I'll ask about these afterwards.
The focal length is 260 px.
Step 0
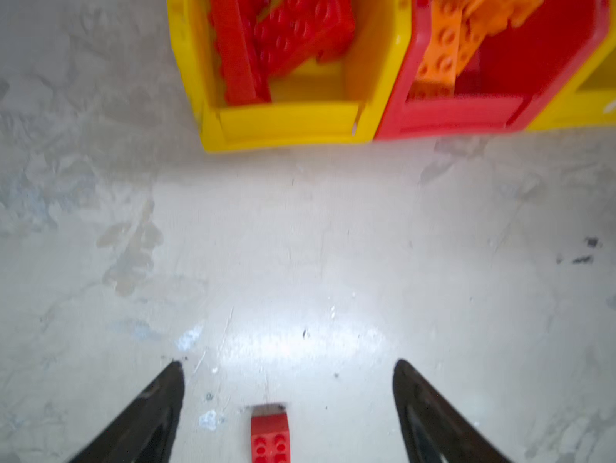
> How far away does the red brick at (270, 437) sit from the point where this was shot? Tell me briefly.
Roughly 21.3 cm from the viewpoint.
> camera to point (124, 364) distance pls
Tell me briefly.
Somewhere near 20.1 cm.
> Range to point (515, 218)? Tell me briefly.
25.7 cm, roughly.
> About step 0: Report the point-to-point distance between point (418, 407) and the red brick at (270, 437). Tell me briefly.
They're about 17.6 cm apart.
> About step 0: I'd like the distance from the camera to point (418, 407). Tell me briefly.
8.6 cm, roughly.
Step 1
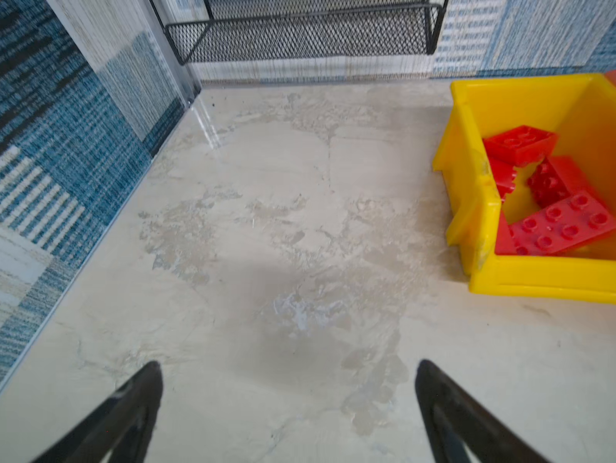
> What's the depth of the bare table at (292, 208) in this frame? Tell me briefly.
I'd estimate 29.6 cm.
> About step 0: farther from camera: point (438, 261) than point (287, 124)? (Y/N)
Y.
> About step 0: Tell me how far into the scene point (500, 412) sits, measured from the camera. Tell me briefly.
I'd say 27.8 cm.
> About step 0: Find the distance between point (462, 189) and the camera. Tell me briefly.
24.3 cm, roughly.
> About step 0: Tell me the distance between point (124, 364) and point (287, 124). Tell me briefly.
Somewhere around 21.7 cm.
